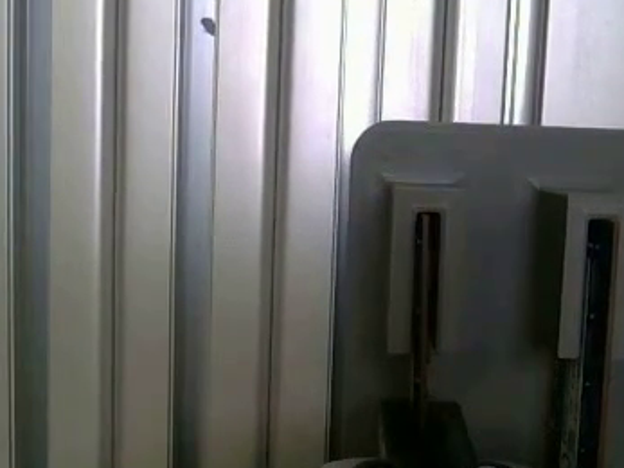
distance camera the flat grey plastic parts tray at (511, 168)
(Unit: meters) -> 0.16 meters
Point (184, 364) closer than point (396, 312)? (yes/no) -> no
How far is the flat grey plastic parts tray at (511, 168) away from the ram at (421, 285)? (Unit: meters) -> 0.04 meters
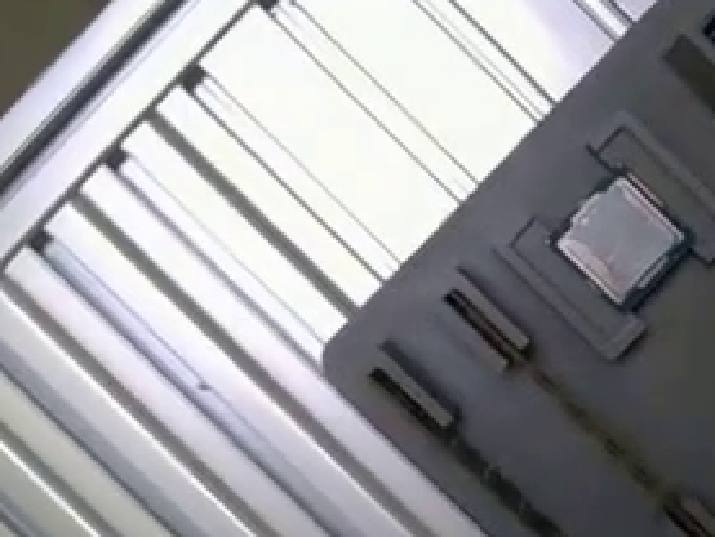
distance camera point (644, 515)
(Unit: meters) -> 0.34 meters
How far is point (264, 308) away from point (582, 27)? (Unit: meters) -> 0.15 meters
